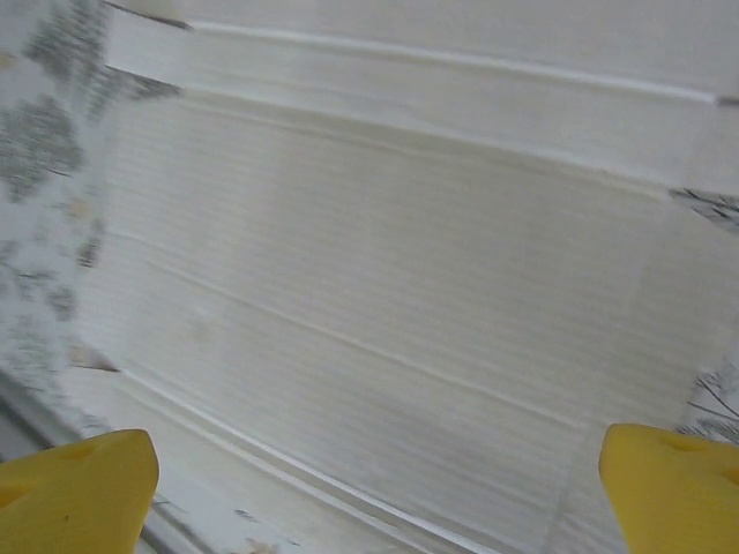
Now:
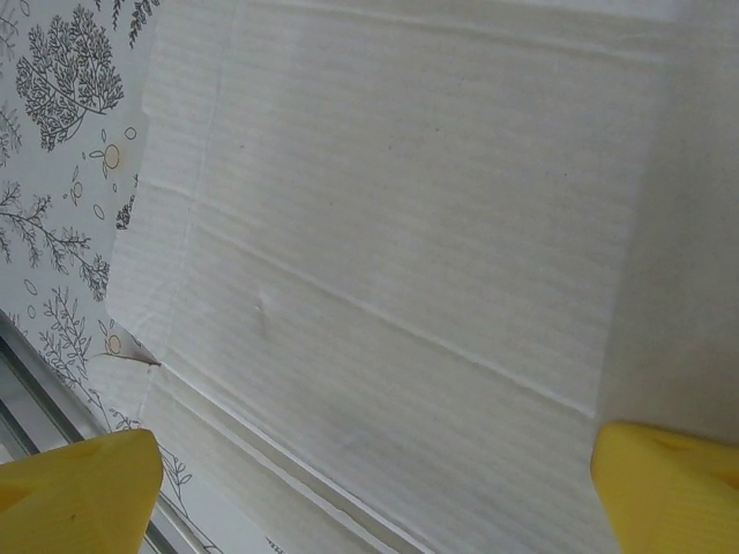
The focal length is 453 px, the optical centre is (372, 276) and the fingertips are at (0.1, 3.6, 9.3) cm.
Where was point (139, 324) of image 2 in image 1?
[100, 339]
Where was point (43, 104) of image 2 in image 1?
[8, 166]
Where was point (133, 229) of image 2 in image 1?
[96, 265]
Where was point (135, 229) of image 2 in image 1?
[98, 265]
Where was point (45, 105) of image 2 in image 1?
[11, 167]
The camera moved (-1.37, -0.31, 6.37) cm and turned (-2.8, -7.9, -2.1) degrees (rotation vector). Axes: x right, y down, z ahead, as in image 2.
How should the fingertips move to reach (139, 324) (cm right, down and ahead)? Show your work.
In image 1: (100, 339)
Lens distortion: small
Without the rotation = (100, 339) rotated by (2.8, 7.9, 2.1) degrees = (178, 305)
Shift in x = 178 − 139 = 39 px
Pixels from centre = 178 − 372 = -194 px
Depth = (focal length × move right − pixels from centre × move ahead) / shift = (453 × (-1.37) − (-194) × 6.37) / 39 = (-620.61 − (-1235.78)) / 39 = 615.17 / 39 = 15.8 cm
Right of the camera = (x − centre x) × depth / focal length = (139 − 372) × 15.8 / 453 = -8.1 cm
Down from the camera = (y − centre y) × depth / focal length = (324 − 276) × 15.8 / 453 = 1.7 cm
From the fingertips = (right, down, depth) − fingertips = (-8.1, 1.7, 15.8) − (0.1, 3.6, 9.3) = (-8.2, -1.9, 6.5) cm
Would the fingertips close on that exact spot? no
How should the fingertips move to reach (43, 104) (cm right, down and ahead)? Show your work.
In image 1: (8, 166)
Lens distortion: small
Without the rotation = (8, 166) rotated by (2.8, 7.9, 2.1) degrees = (101, 142)
Shift in x = 101 − 43 = 58 px
Pixels from centre = 101 − 372 = -271 px
Depth = (focal length × move right − pixels from centre × move ahead) / shift = (453 × (-1.37) − (-271) × 6.37) / 58 = (-620.61 − (-1726.27)) / 58 = 1105.66 / 58 = 19.1 cm
Right of the camera ≈ -14.1 cm
Down from the camera ≈ -7.4 cm
From the fingertips = (right, down, depth) − fingertips = (-14.1, -7.4, 19.1) − (0.1, 3.6, 9.3) = (-14.2, -11.0, 9.8) cm
Would the fingertips close on that exact spot? no
